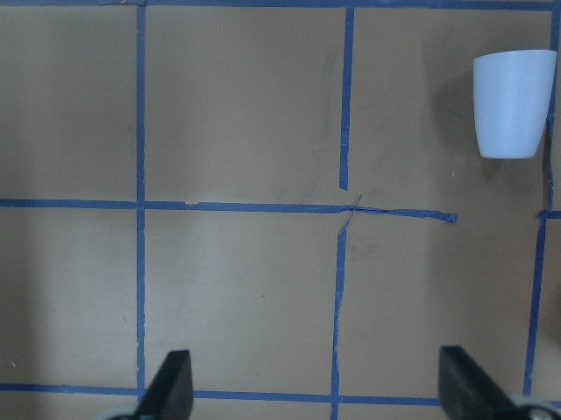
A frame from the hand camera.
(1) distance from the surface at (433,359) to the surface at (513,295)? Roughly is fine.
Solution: My estimate is 125 millimetres.
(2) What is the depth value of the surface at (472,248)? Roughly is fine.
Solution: Depth: 490 millimetres.
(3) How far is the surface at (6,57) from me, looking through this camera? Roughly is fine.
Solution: I'd estimate 478 millimetres.
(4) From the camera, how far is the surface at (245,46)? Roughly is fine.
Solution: 472 millimetres, roughly.
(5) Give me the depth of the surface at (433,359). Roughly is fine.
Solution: It's about 505 millimetres away.
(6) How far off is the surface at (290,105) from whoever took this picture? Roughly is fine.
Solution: Estimated at 477 millimetres.
